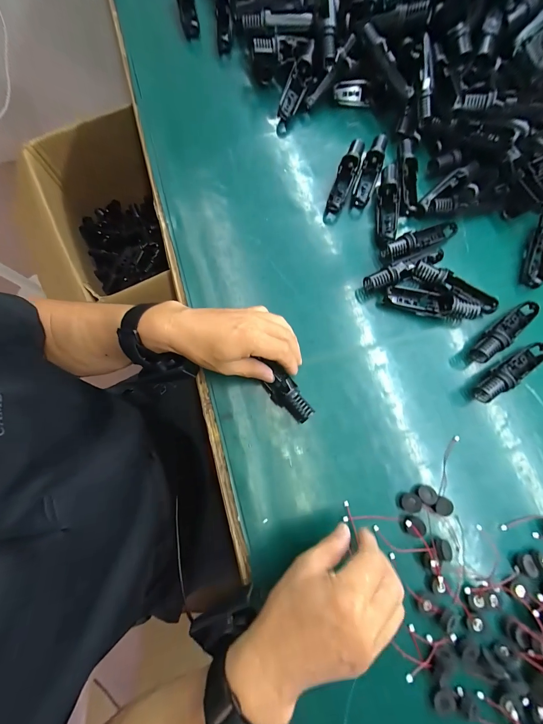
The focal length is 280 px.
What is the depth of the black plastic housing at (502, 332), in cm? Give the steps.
Opposite edges: (467, 362), (538, 304)
True span ≈ 12.3 cm
Span in pixels = √((538 − 467)² + (362 − 304)²) = 92 px
Depth = focal length × true span / span in pixels = 280 × 12.3 / 92 = 37.4 cm
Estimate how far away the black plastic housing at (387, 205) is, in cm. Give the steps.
Opposite edges: (390, 163), (385, 247)
True span ≈ 12.4 cm
Span in pixels = √((390 − 385)² + (247 − 163)²) = 84 px
Depth = focal length × true span / span in pixels = 280 × 12.4 / 84 = 41.3 cm
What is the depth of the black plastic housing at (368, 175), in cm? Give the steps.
Opposite edges: (382, 134), (355, 217)
True span ≈ 13.5 cm
Span in pixels = √((382 − 355)² + (217 − 134)²) = 87 px
Depth = focal length × true span / span in pixels = 280 × 13.5 / 87 = 43.4 cm
